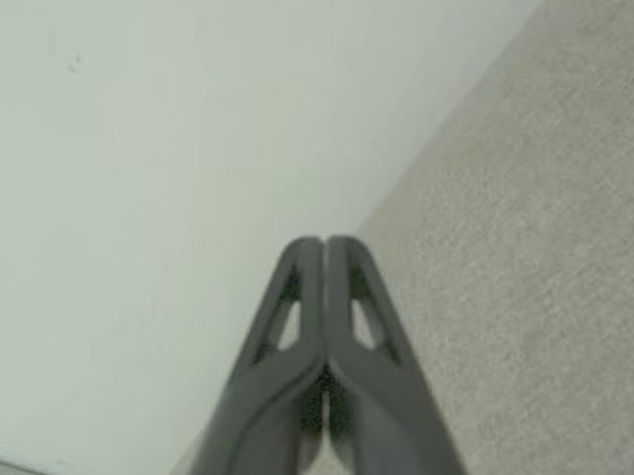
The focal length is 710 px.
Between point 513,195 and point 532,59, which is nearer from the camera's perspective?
point 513,195

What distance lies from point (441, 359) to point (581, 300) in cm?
8.4

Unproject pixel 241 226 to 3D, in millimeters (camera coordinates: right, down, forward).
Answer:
(-79, -12, 741)

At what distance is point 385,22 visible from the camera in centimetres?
59.8

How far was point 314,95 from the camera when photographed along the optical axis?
643 mm

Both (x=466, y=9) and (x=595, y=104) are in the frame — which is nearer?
(x=595, y=104)

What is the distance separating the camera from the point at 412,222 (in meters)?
0.42

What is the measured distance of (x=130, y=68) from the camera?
637 mm

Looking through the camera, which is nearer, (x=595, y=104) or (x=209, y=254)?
(x=595, y=104)

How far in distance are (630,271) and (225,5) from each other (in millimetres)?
453

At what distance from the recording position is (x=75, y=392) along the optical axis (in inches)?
36.35

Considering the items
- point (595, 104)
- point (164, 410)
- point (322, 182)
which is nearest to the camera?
point (595, 104)

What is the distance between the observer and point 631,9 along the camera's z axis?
311mm

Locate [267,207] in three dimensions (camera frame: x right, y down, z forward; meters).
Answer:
(-0.050, -0.031, 0.725)

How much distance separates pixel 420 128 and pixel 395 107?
32 mm

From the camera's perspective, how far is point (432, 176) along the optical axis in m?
0.44

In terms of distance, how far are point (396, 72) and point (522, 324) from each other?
1.281ft

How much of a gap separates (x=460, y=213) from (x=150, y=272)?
0.49 m

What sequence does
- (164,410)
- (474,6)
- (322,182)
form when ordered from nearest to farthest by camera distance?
(474,6) < (322,182) < (164,410)

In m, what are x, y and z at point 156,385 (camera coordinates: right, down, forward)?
(-0.204, 0.188, 0.907)

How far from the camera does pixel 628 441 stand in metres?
0.21

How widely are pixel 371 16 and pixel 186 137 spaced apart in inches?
8.30

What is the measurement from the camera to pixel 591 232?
10.46 inches
